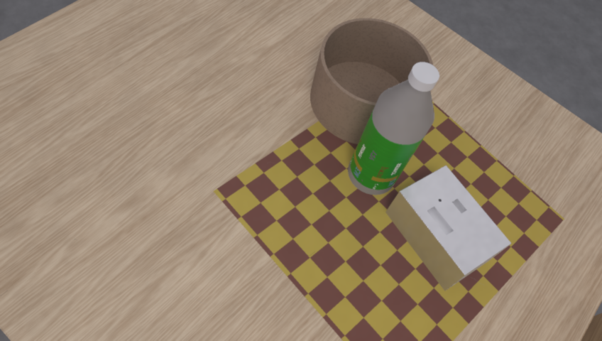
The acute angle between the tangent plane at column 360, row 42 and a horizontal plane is 89°.
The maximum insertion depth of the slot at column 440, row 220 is 0.4 cm.
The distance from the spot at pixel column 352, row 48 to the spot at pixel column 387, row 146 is 24.4 cm.
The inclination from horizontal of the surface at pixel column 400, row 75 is 89°.
